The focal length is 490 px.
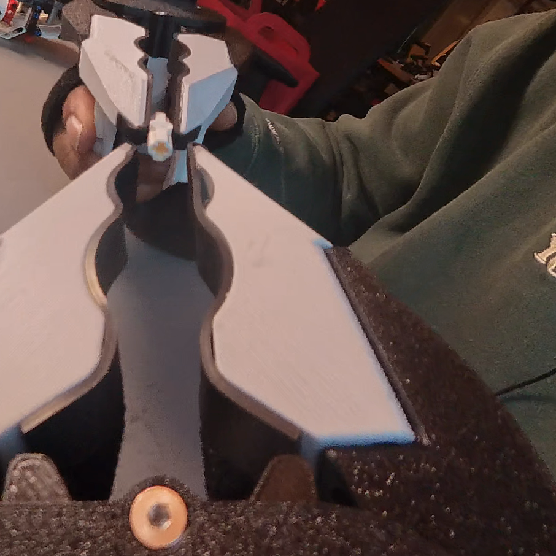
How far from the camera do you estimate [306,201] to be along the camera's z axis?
447 millimetres

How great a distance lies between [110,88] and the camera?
15.6 centimetres

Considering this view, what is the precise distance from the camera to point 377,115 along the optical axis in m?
0.457

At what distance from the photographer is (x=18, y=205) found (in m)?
0.274

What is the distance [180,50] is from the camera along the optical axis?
201mm

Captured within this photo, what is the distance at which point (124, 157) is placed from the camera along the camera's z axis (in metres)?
0.118
